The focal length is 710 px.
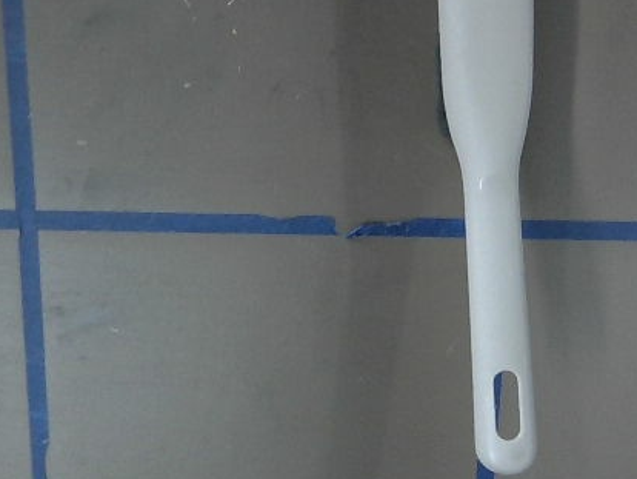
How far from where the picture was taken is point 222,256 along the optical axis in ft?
1.192

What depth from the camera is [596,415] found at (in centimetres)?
37.1

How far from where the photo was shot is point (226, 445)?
0.382 m

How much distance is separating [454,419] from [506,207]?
0.138m

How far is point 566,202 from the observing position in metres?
0.351

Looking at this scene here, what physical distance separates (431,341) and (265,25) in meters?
0.177

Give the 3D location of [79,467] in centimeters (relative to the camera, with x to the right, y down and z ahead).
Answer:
(-12.8, 12.2, 38.8)

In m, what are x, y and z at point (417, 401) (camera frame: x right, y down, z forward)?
(0.052, 0.085, 0.374)

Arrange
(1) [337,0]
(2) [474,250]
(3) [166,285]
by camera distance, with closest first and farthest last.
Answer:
(2) [474,250], (1) [337,0], (3) [166,285]

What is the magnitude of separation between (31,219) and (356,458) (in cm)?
20.7

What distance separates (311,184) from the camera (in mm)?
355

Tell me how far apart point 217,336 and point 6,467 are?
0.137 metres

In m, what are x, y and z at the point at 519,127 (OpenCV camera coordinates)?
(0.083, -0.046, 0.291)

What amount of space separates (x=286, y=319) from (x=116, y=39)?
159 millimetres

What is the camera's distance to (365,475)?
1.255 feet

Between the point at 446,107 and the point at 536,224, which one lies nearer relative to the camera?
the point at 446,107

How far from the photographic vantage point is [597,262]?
0.355 m

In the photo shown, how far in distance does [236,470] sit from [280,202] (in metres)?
0.147

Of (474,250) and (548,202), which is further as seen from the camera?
(548,202)

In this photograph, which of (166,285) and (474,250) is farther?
(166,285)

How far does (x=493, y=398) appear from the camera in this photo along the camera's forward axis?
0.948 ft

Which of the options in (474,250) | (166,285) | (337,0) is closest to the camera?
(474,250)

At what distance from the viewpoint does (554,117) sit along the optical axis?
1.126ft
